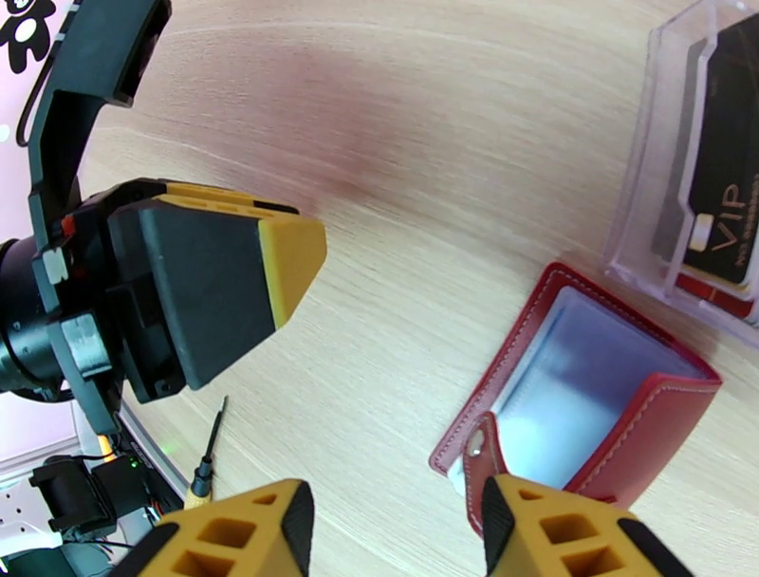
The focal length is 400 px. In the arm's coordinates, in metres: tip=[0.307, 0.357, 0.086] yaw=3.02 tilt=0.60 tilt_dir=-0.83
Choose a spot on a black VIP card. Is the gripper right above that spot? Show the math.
Black VIP card: pixel (723, 201)
Where the gripper would land: (486, 399)
Offset right in the picture ≈ 0.081 m
Offset up in the picture ≈ 0.076 m
Picture right, in the arm's axes = (cos(yaw), sin(yaw)) = (cos(3.02), sin(3.02)) = (-0.993, 0.121)
Picture up, in the arm's axes = (-sin(yaw), cos(yaw)) = (-0.121, -0.993)
Move = offset right · picture right + offset up · picture up = 0.081 · (-0.993, 0.121) + 0.076 · (-0.121, -0.993) = (-0.090, -0.066) m
Target = tip + move = (0.307, 0.357) + (-0.090, -0.066) = (0.217, 0.291) m
Distance to move = √((-0.090)² + (-0.066)²) = 0.112 m
Lined up (within 0.02 m)? 0.112 ≥ 0.02, so no
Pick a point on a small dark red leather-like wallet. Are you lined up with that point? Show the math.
Small dark red leather-like wallet: pixel (588, 398)
Where the gripper would land: (486, 399)
Offset right in the picture ≈ 0.043 m
Offset up in the picture ≈ 0.005 m
Picture right, in the arm's axes = (cos(yaw), sin(yaw)) = (cos(3.02), sin(3.02)) = (-0.993, 0.121)
Picture up, in the arm's axes = (-sin(yaw), cos(yaw)) = (-0.121, -0.993)
Move = offset right · picture right + offset up · picture up = 0.043 · (-0.993, 0.121) + 0.005 · (-0.121, -0.993) = (-0.043, 0.000) m
Target = tip + move = (0.307, 0.357) + (-0.043, 0.000) = (0.264, 0.357) m
Distance to move = √((-0.043)² + 0.000²) = 0.043 m
Lined up (within 0.02 m)? 0.043 ≥ 0.02, so no
